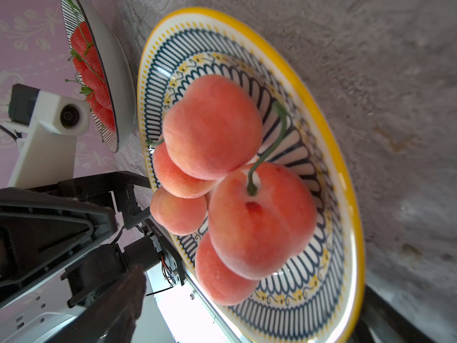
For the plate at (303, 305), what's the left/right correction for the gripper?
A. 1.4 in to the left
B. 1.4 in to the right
B.
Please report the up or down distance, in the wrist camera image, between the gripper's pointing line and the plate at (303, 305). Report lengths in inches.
0.6 in down
